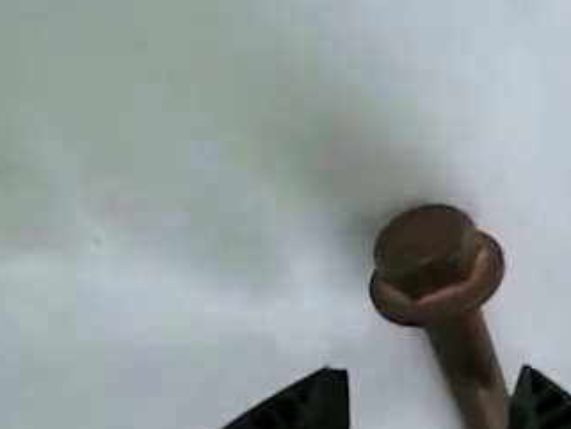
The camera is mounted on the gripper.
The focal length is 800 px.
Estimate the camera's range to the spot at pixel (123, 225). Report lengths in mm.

137 millimetres

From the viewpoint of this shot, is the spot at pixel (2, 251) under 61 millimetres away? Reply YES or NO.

NO

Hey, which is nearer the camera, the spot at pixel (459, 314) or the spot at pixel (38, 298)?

the spot at pixel (459, 314)

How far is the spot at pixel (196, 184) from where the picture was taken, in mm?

132 millimetres

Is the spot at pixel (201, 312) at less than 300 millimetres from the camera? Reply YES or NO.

YES

